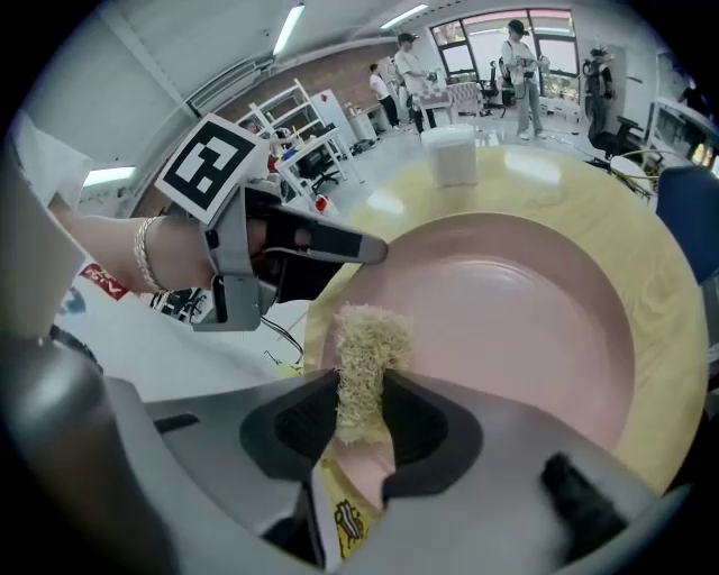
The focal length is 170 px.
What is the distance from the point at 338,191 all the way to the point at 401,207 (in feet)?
8.059

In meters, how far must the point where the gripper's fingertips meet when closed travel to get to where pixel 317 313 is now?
0.121

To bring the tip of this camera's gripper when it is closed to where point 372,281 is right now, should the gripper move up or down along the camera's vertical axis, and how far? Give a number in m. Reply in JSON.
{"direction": "up", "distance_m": 0.058}

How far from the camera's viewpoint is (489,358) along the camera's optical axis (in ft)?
0.363

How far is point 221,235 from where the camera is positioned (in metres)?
0.085

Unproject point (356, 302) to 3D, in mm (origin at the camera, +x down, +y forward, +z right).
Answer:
(16, 169, -7)

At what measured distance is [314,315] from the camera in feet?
0.710

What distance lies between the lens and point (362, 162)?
2677 millimetres

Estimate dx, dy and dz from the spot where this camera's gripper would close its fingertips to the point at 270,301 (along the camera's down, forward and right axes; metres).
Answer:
(-0.041, 0.023, -0.070)

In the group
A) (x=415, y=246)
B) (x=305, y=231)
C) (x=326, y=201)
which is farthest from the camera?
(x=326, y=201)

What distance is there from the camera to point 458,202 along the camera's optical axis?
20.2cm

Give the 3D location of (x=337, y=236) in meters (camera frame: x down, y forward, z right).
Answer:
(-0.039, 0.126, -0.020)

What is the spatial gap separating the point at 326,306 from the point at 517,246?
0.218m

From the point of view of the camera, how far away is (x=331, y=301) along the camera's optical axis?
0.694 ft

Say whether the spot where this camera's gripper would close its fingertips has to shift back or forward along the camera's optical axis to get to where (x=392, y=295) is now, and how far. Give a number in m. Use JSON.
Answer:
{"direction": "forward", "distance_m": 0.058}

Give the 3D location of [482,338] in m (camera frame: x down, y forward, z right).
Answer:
(0.042, 0.118, 0.097)

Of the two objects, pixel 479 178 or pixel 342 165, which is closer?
pixel 479 178

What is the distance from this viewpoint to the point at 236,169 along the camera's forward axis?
0.076m

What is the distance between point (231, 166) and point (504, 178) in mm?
328

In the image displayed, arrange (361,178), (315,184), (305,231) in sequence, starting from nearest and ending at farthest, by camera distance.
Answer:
(305,231) < (361,178) < (315,184)

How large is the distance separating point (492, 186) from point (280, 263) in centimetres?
29.4

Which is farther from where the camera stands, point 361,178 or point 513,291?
point 361,178

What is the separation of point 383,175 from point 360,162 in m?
1.087

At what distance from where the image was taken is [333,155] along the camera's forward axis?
6.965 feet

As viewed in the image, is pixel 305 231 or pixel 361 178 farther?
pixel 361 178

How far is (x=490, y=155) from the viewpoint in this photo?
0.221m

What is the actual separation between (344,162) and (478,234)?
3809 mm
